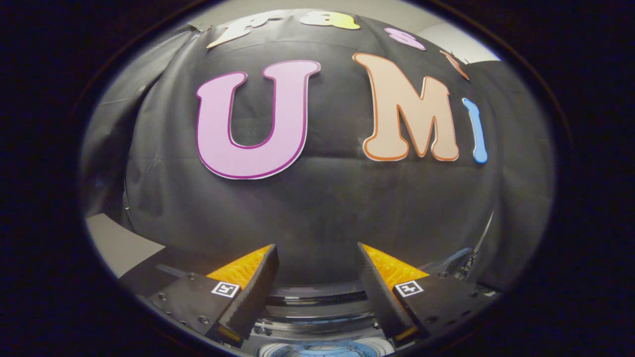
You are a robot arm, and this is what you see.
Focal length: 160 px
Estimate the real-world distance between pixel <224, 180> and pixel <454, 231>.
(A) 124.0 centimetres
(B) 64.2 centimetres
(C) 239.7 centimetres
(B) 64.2 centimetres
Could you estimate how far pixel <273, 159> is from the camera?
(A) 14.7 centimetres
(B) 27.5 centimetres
(B) 27.5 centimetres
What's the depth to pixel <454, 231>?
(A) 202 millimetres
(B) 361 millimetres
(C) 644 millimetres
(B) 361 millimetres
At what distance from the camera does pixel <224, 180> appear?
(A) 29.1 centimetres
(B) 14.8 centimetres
(A) 29.1 centimetres
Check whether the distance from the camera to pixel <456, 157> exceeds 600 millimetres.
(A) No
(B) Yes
(A) No
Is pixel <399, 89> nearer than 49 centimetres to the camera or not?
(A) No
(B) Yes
(B) Yes
